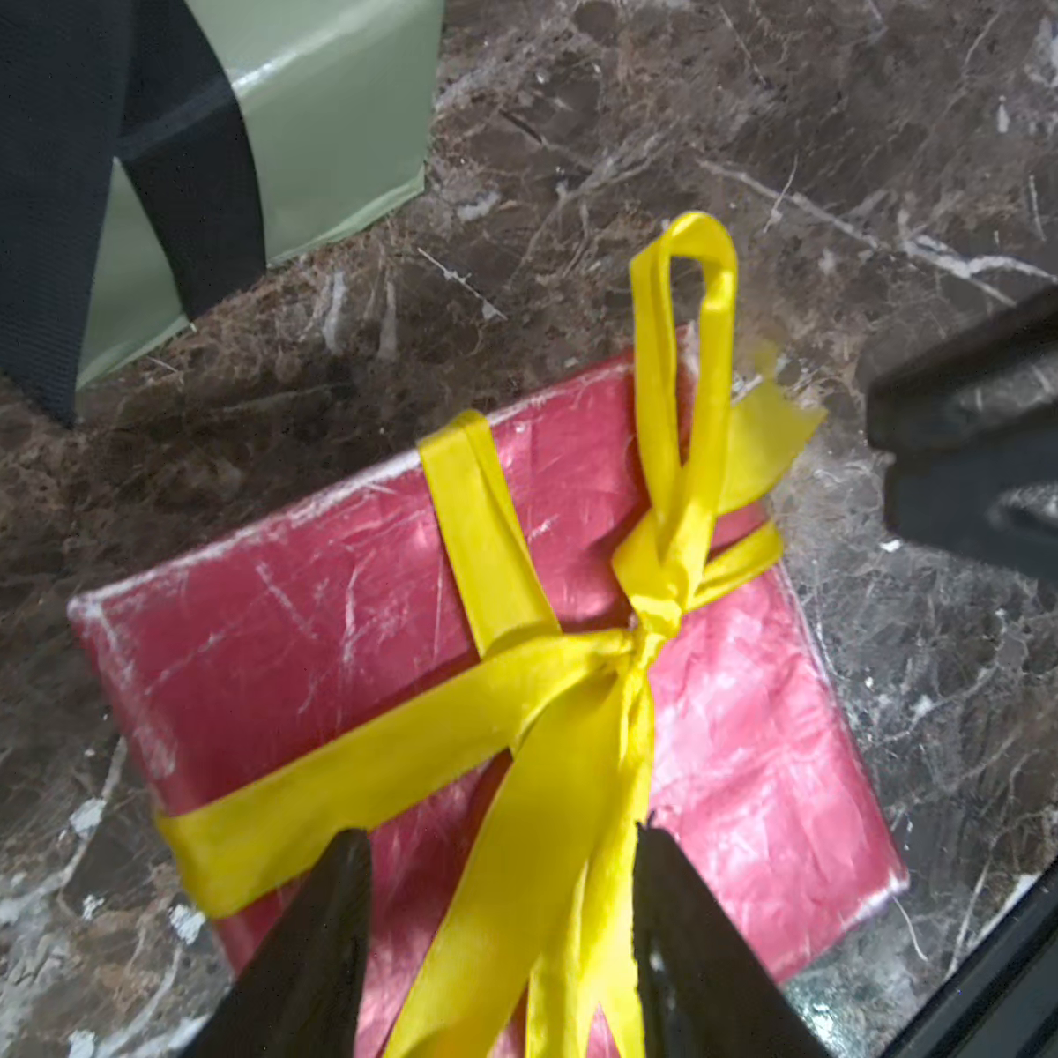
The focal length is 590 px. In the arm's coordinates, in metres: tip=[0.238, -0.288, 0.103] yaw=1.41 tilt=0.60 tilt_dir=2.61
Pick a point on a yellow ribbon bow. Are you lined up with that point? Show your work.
Yellow ribbon bow: at (551, 699)
Spot straight below the gripper: (483, 830)
Gap right in the picture ≈ 0.014 m
Gap up in the picture ≈ 0.021 m
Picture right, in the arm's axes = (cos(yaw), sin(yaw)) = (cos(1.41), sin(1.41)) = (0.160, 0.987)
Picture up, in the arm's axes = (-sin(yaw), cos(yaw)) = (-0.987, 0.160)
Move = gap right × picture right + gap up × picture up = 0.014 × (0.160, 0.987) + 0.021 × (-0.987, 0.160) = (-0.018, 0.017) m
New position = tip + move = (0.238, -0.288) + (-0.018, 0.017) = (0.220, -0.271) m
Distance to move = √((-0.018)² + 0.017²) = 0.025 m
Lined up (within 0.02 m)? 0.025 ≥ 0.02, so no
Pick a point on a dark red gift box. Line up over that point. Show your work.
Dark red gift box: at (299, 626)
Spot straight below the gripper: (483, 830)
Gap right in the picture ≈ -0.032 m
Gap up in the picture ≈ 0.035 m
Picture right, in the arm's axes = (cos(yaw), sin(yaw)) = (cos(1.41), sin(1.41)) = (0.160, 0.987)
Picture up, in the arm's axes = (-sin(yaw), cos(yaw)) = (-0.987, 0.160)
Move = gap right × picture right + gap up × picture up = -0.032 × (0.160, 0.987) + 0.035 × (-0.987, 0.160) = (-0.040, -0.026) m
New position = tip + move = (0.238, -0.288) + (-0.040, -0.026) = (0.198, -0.314) m
Distance to move = √((-0.040)² + (-0.026)²) = 0.048 m
Lined up before the move (within 0.02 m)? 0.048 ≥ 0.02, so no
